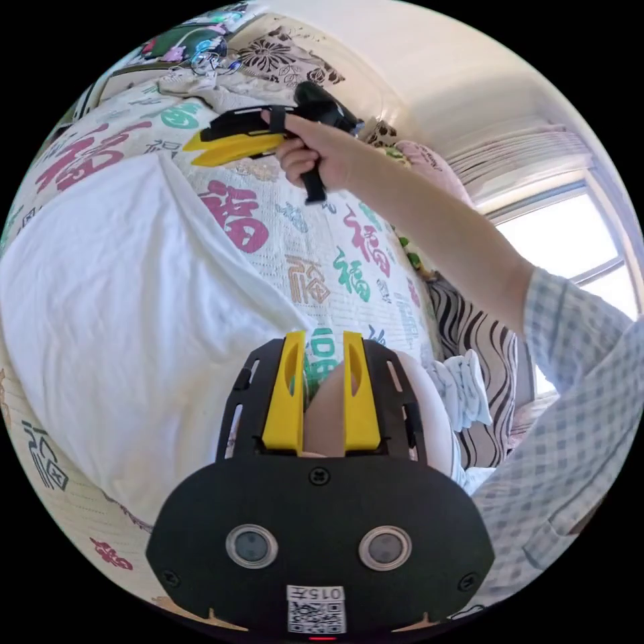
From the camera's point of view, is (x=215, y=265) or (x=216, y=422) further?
(x=215, y=265)

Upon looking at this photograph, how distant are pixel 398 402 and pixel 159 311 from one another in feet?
0.443

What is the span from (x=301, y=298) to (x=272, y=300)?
1.23 inches

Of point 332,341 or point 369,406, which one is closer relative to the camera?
point 369,406

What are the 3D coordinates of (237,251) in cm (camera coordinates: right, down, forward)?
(-6.9, -6.1, 13.5)

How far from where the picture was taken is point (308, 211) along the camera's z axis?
0.760 feet

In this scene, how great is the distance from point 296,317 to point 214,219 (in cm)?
11.1

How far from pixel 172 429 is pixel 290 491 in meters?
0.078

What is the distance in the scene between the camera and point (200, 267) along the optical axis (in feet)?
0.361

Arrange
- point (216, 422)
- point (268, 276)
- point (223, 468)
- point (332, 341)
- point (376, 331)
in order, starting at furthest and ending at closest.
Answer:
point (376, 331) > point (332, 341) > point (268, 276) > point (216, 422) > point (223, 468)

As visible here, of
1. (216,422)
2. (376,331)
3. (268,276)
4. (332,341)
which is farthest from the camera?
(376,331)

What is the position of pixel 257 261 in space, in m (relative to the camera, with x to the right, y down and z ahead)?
(-0.055, -0.055, 0.146)

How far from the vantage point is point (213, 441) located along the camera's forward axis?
0.086 m

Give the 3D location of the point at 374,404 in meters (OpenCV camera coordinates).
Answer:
(0.021, 0.032, 0.073)

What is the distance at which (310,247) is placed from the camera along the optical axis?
20.3cm

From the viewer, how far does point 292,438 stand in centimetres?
6.1

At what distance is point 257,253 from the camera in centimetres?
14.8

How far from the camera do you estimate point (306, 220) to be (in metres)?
0.219

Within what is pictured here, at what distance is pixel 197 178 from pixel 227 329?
0.155 metres

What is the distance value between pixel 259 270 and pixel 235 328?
5.5cm

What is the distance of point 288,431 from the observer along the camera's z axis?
0.207ft

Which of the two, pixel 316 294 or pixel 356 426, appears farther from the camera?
pixel 316 294

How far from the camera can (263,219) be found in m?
0.165
